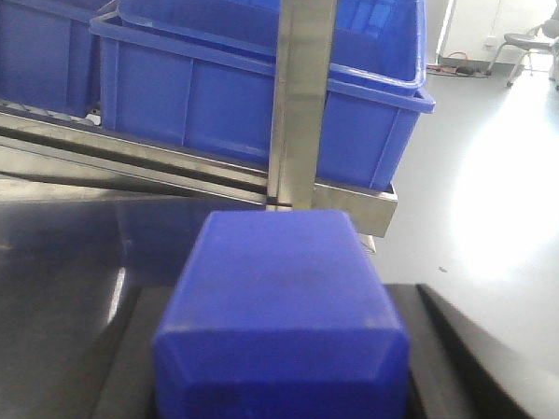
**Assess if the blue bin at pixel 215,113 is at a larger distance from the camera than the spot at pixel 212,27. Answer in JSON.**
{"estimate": false}

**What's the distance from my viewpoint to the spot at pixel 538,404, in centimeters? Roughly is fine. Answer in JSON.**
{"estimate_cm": 7}

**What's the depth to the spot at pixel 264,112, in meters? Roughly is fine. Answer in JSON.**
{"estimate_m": 0.64}

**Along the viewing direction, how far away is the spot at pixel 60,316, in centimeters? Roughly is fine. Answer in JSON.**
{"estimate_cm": 41}

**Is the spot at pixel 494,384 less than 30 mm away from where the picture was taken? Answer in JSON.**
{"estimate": false}

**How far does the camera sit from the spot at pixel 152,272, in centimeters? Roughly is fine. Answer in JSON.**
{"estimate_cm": 48}

